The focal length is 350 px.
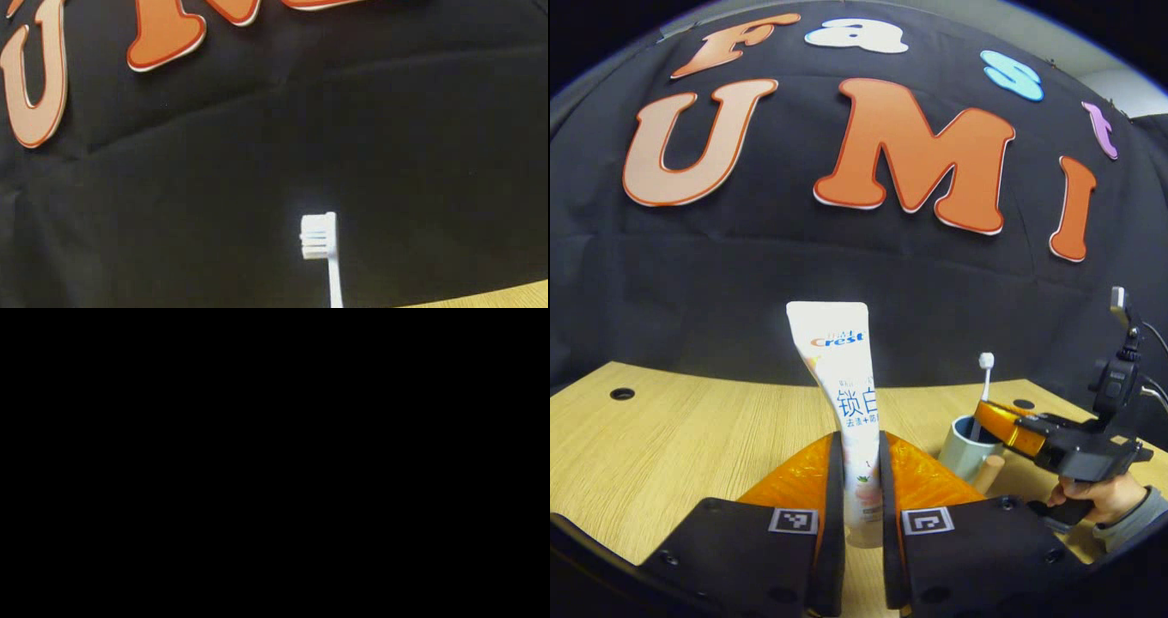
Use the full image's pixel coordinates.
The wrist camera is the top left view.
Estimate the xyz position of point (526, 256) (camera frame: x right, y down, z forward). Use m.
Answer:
(0.279, 0.118, 0.288)

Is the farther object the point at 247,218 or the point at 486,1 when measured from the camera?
the point at 247,218

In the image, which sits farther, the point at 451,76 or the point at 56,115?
the point at 56,115

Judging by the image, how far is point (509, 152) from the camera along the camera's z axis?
0.286 meters

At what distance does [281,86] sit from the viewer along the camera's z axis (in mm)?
354

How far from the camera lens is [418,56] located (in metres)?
0.304

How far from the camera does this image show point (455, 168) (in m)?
0.307

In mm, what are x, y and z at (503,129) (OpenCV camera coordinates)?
(222, -38, 285)

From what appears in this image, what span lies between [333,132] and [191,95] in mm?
172

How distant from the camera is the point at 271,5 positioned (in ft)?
1.126

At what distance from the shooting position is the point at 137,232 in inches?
18.00

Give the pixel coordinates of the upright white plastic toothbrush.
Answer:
(332, 299)

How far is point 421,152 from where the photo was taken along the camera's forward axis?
317 mm

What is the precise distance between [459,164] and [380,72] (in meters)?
0.130

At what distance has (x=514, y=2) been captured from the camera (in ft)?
0.849

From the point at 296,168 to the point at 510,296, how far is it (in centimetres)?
29.4

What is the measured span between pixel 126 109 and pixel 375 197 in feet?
1.107

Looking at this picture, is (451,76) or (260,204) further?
(260,204)
